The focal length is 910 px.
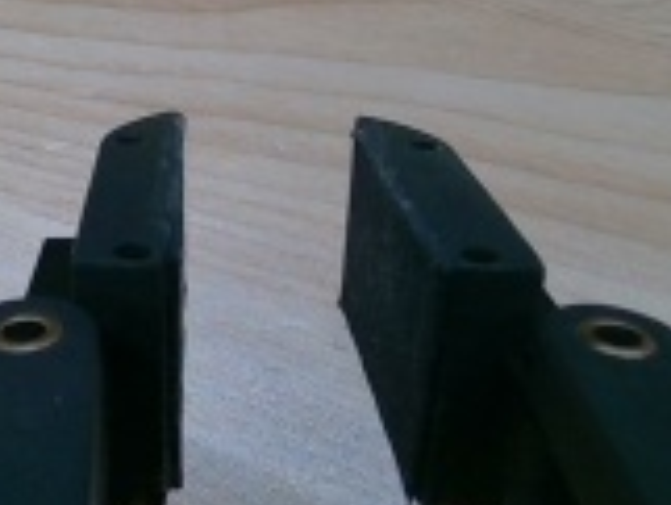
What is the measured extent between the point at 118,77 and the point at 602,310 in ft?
0.429

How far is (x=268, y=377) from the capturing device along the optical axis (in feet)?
0.481

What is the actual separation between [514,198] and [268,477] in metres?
0.069

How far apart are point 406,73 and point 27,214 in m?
0.082

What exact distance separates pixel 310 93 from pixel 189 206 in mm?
37

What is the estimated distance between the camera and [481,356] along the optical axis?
79 mm

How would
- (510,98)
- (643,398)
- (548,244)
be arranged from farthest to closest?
(510,98)
(548,244)
(643,398)

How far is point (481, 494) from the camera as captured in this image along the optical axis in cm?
8.4

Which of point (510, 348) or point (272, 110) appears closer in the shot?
point (510, 348)

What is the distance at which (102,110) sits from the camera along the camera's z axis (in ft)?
0.583

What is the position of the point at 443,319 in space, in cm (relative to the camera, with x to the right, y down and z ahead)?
(0.9, 0.5, 7.8)

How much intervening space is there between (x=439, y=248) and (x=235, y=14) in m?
0.133

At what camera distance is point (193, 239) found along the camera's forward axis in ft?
0.528

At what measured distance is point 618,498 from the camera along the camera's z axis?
2.45 inches

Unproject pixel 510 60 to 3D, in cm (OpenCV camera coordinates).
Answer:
(3.6, -4.0, 19.2)

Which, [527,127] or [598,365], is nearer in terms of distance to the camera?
[598,365]

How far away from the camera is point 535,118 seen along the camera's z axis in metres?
0.183

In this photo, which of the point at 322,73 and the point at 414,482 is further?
the point at 322,73

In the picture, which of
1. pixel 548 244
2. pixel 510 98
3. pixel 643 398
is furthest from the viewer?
pixel 510 98

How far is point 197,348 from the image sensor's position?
5.85 inches

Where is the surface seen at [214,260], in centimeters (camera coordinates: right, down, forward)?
(-2.1, 0.1, 15.8)

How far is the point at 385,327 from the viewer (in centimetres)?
9.0
